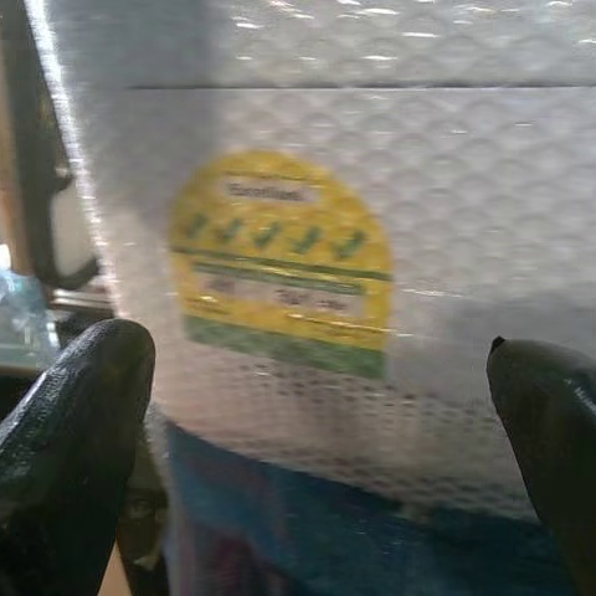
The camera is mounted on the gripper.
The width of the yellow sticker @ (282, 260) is 7.8 cm.
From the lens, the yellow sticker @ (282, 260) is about 16.5 cm away.
